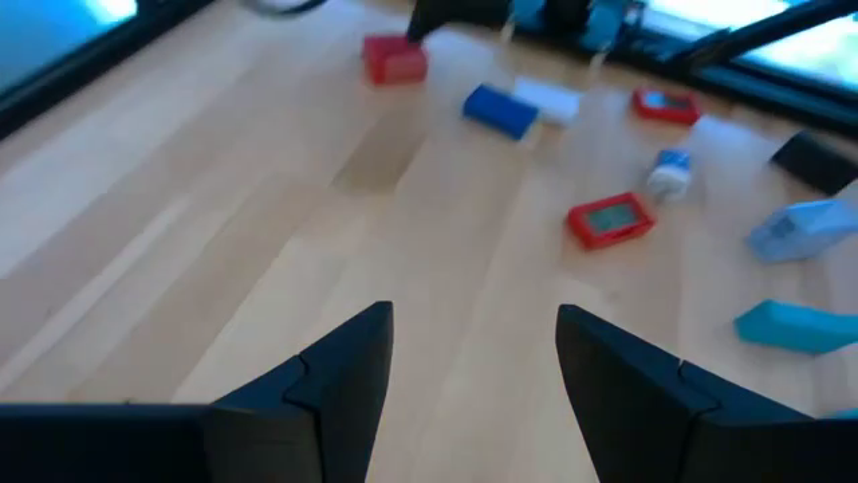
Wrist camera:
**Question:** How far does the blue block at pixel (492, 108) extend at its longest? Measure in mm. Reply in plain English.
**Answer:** The overall length of the blue block at pixel (492, 108) works out to 64 millimeters.

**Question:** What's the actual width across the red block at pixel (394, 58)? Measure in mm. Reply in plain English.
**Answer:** The real width of the red block at pixel (394, 58) is roughly 59 millimeters.

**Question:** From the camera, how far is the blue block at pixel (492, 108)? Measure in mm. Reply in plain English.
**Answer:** The depth of the blue block at pixel (492, 108) is 403 millimeters.

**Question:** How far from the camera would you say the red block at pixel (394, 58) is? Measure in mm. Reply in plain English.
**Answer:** The camera sees the red block at pixel (394, 58) at a depth of 410 millimeters.

